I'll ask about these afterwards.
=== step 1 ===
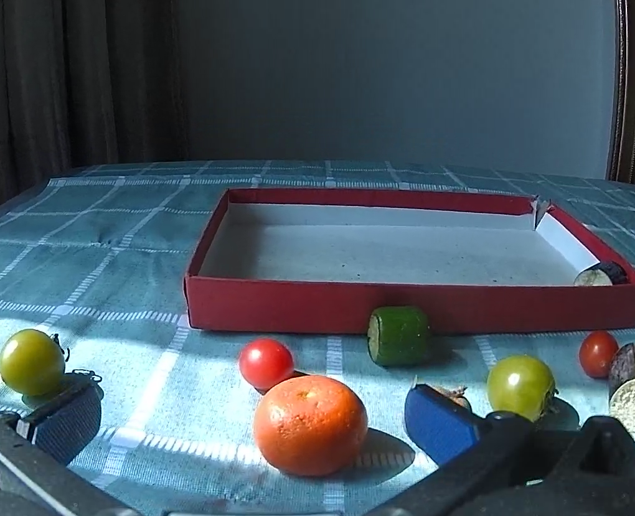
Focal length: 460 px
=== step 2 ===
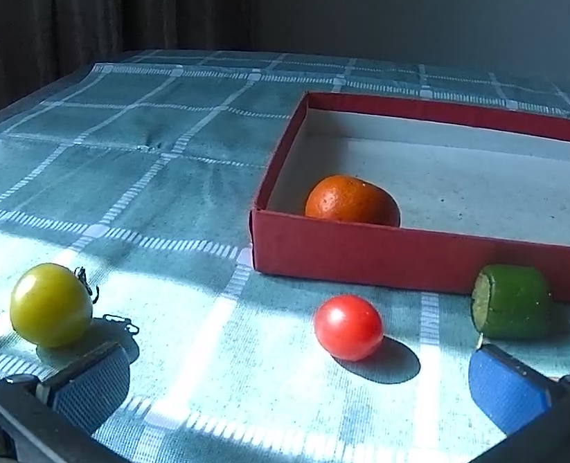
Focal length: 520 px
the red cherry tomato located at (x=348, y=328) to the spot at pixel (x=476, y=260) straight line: 3 in
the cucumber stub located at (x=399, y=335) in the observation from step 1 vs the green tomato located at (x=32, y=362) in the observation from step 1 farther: the cucumber stub
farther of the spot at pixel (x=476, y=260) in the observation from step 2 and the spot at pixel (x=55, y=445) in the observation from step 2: the spot at pixel (x=476, y=260) in the observation from step 2
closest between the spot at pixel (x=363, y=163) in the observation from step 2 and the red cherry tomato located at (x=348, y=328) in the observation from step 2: the red cherry tomato located at (x=348, y=328) in the observation from step 2
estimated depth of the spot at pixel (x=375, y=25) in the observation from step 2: 48 in
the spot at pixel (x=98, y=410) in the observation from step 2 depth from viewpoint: 5 in
